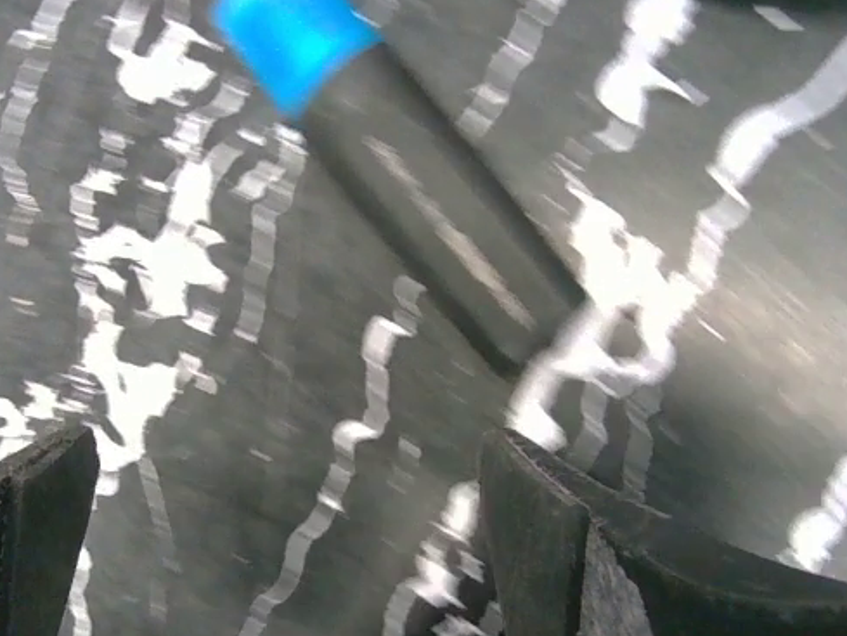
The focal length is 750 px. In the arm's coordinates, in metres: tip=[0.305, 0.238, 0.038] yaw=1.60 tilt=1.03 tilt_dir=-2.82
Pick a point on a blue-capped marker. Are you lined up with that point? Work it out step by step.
Blue-capped marker: at (406, 165)
Where the gripper would land if lowered vertically: (334, 440)
Offset right in the picture ~ 0.024 m
Offset up in the picture ~ 0.056 m
Picture right, in the arm's axes = (cos(yaw), sin(yaw)) = (cos(1.60), sin(1.60)) = (-0.029, 1.000)
Picture up, in the arm's axes = (-sin(yaw), cos(yaw)) = (-1.000, -0.029)
Move = offset right * picture right + offset up * picture up = 0.024 * (-0.029, 1.000) + 0.056 * (-1.000, -0.029) = (-0.057, 0.022) m
New position = tip + move = (0.305, 0.238) + (-0.057, 0.022) = (0.248, 0.260) m
Distance to move = sqrt((-0.057)**2 + 0.022**2) = 0.061 m
Lined up (within 0.02 m)? 0.061 >= 0.02, so no
